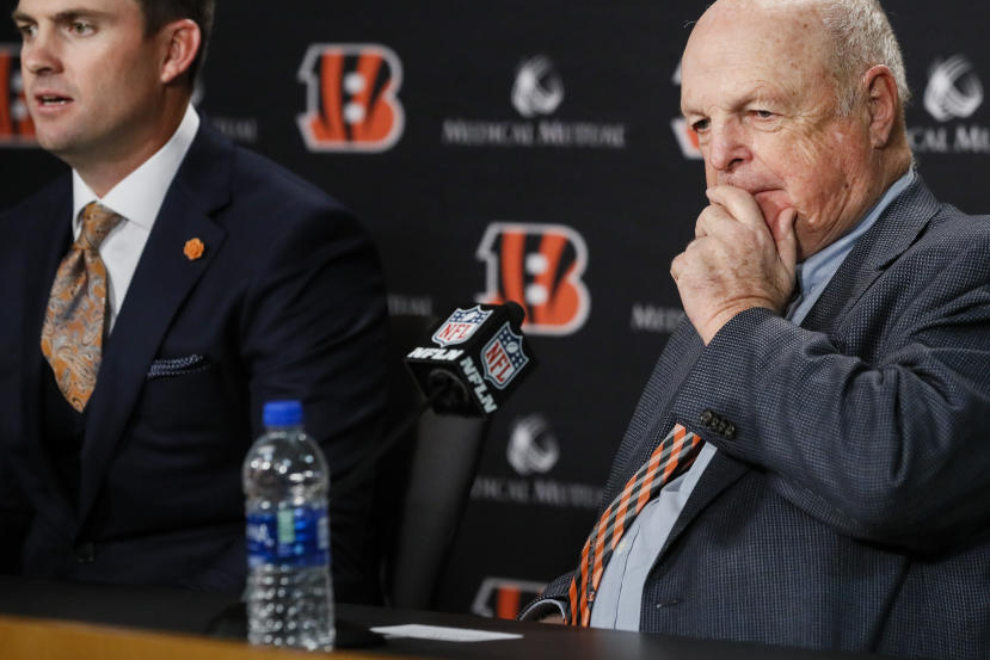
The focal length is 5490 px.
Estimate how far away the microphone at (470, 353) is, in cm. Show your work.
Edge pixels: (405, 359), (535, 359)
True size across the line of sight ≈ 9.7 cm
Size in pixels = 535 - 405 = 130 px
Distance = focal length * true size / size in pixels = 5490 * 9.7 / 130 = 409.6 cm
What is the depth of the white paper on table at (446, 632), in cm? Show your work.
Edge pixels: (370, 628), (521, 638)
True size across the line of sight ≈ 11.2 cm
Size in pixels = sqrt((521 - 370)^2 + (638 - 628)^2) = 151 px
Distance = focal length * true size / size in pixels = 5490 * 11.2 / 151 = 407.2 cm
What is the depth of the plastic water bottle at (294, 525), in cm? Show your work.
Edge pixels: (282, 401), (293, 648)
True size across the line of sight ≈ 18.2 cm
Size in pixels = sqrt((293 - 282)^2 + (648 - 401)^2) = 247 px
Distance = focal length * true size / size in pixels = 5490 * 18.2 / 247 = 404.5 cm
